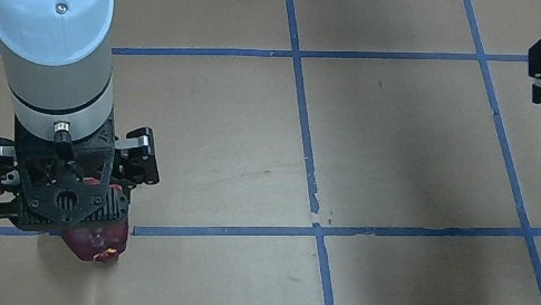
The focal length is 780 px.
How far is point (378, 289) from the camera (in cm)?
83.5
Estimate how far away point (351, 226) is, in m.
0.87
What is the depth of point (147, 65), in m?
0.96
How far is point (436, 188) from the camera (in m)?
0.90
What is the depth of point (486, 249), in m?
0.86
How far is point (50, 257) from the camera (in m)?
0.83
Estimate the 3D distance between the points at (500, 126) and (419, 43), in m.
0.14
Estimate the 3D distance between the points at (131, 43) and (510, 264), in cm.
51.0
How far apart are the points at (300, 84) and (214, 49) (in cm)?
11.6
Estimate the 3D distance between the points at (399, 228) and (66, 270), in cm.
37.2
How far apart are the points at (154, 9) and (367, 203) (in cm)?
36.1
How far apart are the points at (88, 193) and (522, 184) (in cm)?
58.2
